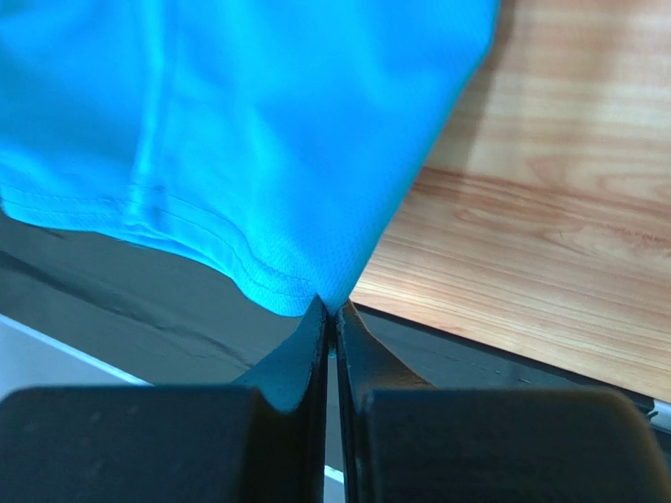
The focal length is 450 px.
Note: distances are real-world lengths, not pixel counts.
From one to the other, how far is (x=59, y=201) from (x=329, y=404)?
16.7cm

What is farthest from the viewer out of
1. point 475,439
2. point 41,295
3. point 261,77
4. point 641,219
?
point 41,295

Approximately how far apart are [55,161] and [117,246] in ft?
0.264

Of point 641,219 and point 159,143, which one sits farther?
point 159,143

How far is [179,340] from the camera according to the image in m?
0.268

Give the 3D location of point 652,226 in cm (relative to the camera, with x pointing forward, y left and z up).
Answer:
(13.4, -9.6, 0.7)

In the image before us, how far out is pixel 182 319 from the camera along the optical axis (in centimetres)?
25.8

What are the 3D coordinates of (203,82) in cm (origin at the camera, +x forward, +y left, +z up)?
(17.2, 5.1, 6.5)

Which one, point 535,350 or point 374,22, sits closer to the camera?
point 374,22

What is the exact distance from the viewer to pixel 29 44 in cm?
18.2

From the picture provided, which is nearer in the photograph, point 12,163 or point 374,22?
point 374,22

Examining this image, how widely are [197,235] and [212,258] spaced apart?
0.011 meters

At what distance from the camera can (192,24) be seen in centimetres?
16.7

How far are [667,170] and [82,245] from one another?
0.937ft

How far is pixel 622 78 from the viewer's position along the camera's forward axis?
0.396ft

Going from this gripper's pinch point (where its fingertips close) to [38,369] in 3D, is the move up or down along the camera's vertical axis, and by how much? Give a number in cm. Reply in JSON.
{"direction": "down", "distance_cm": 8.5}

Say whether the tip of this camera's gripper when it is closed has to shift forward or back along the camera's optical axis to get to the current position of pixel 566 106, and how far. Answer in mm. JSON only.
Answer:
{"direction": "back", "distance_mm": 20}

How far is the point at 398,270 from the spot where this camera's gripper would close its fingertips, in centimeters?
4.2

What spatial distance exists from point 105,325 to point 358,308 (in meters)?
0.190

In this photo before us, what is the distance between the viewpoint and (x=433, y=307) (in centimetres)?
18.3

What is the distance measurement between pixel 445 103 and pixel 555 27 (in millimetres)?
35

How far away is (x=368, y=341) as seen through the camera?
0.104m

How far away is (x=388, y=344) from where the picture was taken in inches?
7.85

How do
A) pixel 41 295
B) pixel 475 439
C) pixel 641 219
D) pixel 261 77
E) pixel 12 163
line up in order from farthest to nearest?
1. pixel 41 295
2. pixel 12 163
3. pixel 261 77
4. pixel 641 219
5. pixel 475 439

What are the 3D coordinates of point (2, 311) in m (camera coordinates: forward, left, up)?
(0.357, 0.265, -0.048)

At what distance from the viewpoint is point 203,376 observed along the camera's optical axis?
274 mm

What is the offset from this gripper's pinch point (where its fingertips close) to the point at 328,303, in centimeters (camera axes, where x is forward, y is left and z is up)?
(-1.3, 0.2, 0.1)
